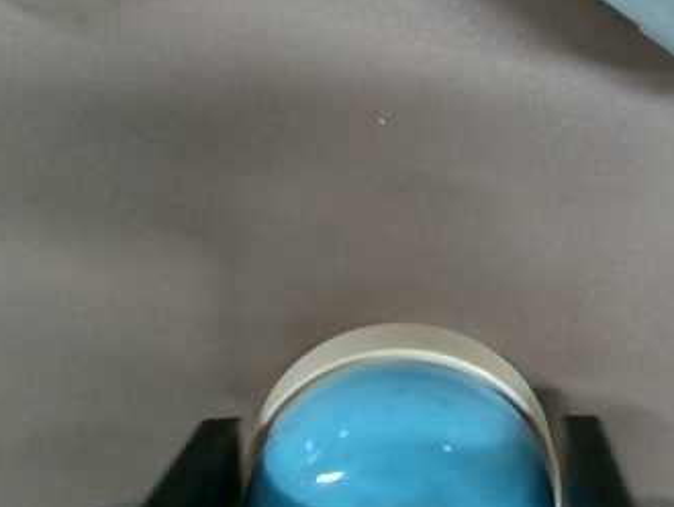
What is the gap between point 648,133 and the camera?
146mm

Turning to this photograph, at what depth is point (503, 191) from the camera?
0.501 ft

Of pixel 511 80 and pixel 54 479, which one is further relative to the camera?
pixel 54 479

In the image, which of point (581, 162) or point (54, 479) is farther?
point (54, 479)

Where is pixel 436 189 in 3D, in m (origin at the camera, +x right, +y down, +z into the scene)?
(0.020, -0.013, 0.154)

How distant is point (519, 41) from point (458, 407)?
2.68 inches

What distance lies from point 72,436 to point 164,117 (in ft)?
0.229

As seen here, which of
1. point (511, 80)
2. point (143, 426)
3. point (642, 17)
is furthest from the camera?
point (143, 426)

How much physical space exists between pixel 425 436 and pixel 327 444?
1.6 centimetres

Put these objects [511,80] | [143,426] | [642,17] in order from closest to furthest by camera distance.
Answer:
[642,17] < [511,80] < [143,426]

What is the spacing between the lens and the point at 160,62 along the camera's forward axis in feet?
0.504

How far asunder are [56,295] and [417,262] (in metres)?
0.073

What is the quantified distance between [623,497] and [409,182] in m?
0.068

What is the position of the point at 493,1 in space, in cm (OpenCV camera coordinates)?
(2.9, -4.8, 14.3)

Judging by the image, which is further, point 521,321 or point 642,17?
point 521,321

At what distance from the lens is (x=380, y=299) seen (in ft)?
0.530

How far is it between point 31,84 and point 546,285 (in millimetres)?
107

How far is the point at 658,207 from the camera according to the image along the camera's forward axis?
150 millimetres

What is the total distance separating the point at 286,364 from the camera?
168mm

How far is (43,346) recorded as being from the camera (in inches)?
6.78

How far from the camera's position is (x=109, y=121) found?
0.158 meters

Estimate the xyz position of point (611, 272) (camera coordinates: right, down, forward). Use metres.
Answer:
(0.055, 0.004, 0.155)

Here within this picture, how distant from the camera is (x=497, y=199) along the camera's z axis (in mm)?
153
